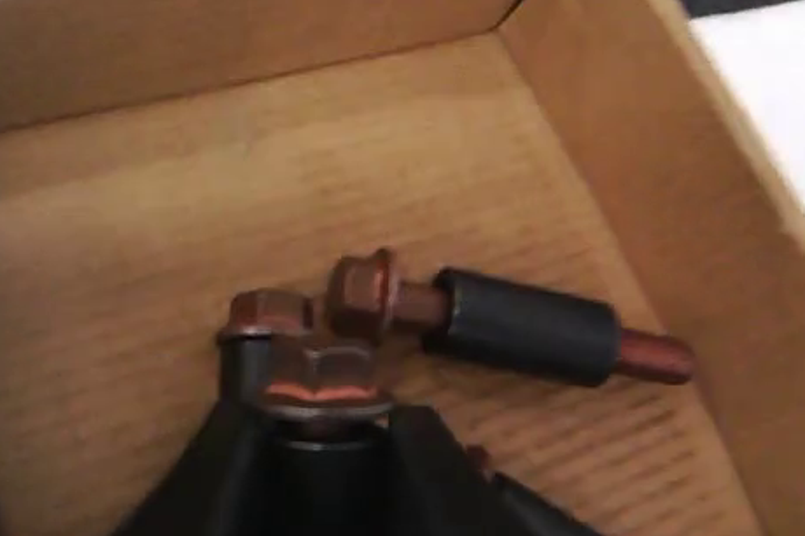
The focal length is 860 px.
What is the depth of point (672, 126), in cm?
17.3
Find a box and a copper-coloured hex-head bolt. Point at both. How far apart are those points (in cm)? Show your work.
Box: at (55, 155), depth ≈ 16.9 cm
Copper-coloured hex-head bolt: at (265, 312), depth ≈ 15.0 cm
Difference in the image plane ≈ 5.1 cm
Depth difference = 16.9 − 15.0 = 1.9 cm
Total distance = √(difference in the image plane² + depth difference²) = √(5.1² + 1.9²) = 5.4 cm
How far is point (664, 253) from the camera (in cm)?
18.1
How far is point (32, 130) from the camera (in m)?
0.17
